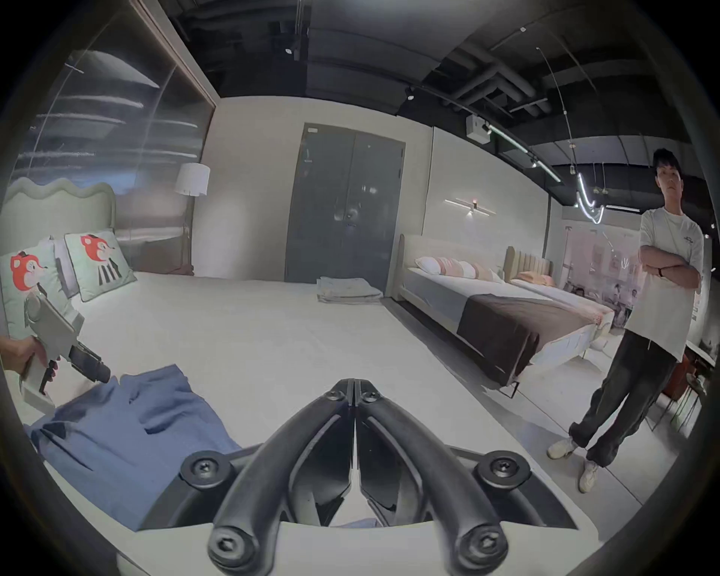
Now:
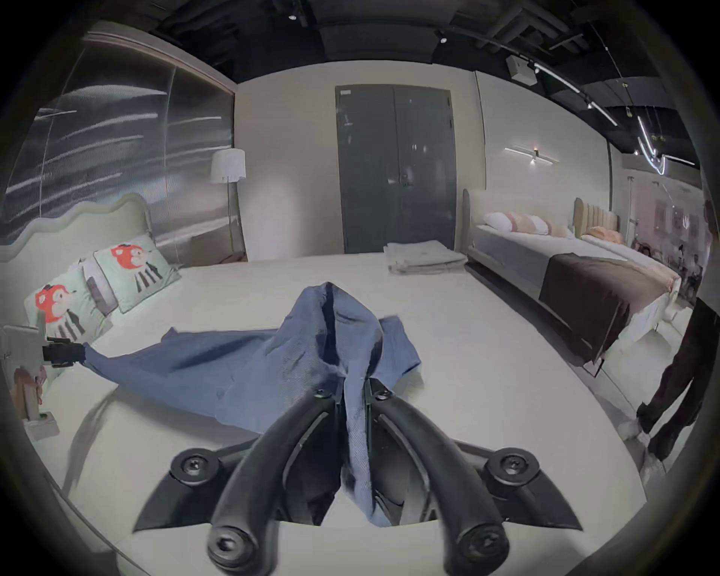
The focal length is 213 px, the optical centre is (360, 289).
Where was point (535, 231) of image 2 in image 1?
[462, 275]
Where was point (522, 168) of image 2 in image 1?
[459, 218]
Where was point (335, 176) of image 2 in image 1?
[286, 207]
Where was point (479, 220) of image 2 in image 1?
[411, 263]
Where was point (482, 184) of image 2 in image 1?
[418, 230]
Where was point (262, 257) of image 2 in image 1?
[207, 274]
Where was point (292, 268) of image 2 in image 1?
[238, 287]
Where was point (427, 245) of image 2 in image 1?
[353, 281]
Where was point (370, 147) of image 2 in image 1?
[323, 185]
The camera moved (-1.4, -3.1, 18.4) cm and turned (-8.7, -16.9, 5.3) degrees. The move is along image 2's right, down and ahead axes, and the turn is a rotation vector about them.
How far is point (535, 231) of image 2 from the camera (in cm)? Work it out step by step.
Match in image 1: (462, 275)
Lens distortion: too large to triangulate
Estimated depth ≈ 185.0 cm
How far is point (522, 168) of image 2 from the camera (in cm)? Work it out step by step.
Match in image 1: (459, 218)
Lens distortion: too large to triangulate
Estimated depth ≈ 208.6 cm
